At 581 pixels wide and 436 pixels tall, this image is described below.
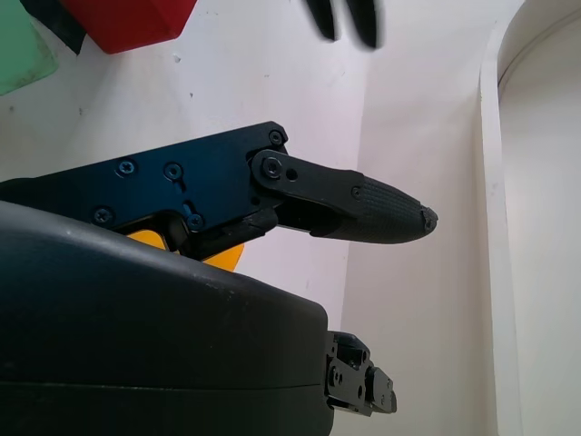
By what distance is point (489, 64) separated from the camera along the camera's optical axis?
2.248 feet

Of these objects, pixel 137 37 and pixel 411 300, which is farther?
pixel 411 300

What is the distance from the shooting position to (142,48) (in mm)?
217

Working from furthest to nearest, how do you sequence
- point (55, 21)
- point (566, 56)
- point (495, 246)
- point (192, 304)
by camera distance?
point (566, 56) > point (495, 246) > point (55, 21) > point (192, 304)

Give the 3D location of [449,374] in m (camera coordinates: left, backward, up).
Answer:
(-0.248, -0.580, -0.255)

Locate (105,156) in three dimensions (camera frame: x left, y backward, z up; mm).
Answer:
(106, -195, 34)

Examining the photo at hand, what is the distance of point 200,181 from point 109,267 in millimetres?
35

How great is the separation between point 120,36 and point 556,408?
0.71 m

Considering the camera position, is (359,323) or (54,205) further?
(359,323)

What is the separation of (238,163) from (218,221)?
1.6 centimetres

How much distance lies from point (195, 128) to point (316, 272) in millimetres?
299

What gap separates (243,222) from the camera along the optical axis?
8.9 cm

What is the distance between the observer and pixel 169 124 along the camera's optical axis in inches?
9.45

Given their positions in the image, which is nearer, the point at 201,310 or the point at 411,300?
the point at 201,310

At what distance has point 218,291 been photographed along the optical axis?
6.7 centimetres

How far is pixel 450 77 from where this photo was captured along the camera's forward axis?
78.9 cm

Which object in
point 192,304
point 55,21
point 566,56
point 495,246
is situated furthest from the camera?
point 566,56

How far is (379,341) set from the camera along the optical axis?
620mm

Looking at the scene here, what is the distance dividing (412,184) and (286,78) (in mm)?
406

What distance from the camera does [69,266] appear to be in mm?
51

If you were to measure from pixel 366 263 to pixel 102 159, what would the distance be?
1.803 feet

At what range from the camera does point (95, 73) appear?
188 mm

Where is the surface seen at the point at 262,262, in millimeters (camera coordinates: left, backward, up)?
(36, -366, -45)
